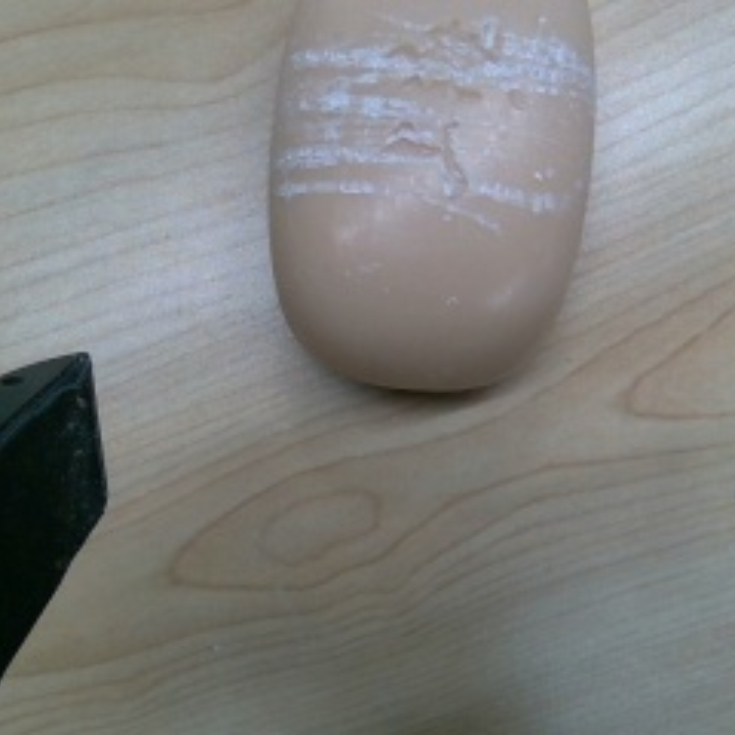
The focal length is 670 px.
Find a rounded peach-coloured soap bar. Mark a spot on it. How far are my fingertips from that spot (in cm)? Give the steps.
Where the fingertips would meet: pixel (411, 379), depth ≈ 11.2 cm
Rounded peach-coloured soap bar: pixel (436, 111), depth ≈ 11.1 cm
Forward = object depth − fingertip depth = 11.1 − 11.2 = -0.1 cm
Right of the fingertips ≈ 0.4 cm
Down from the fingertips ≈ -4.5 cm
Total distance = √(forward² + right² + down²) = √((-0.1)² + 0.4² + (-4.5)²) = 4.5 cm
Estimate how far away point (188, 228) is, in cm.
13.8
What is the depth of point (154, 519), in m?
0.136
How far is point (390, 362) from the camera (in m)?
0.116
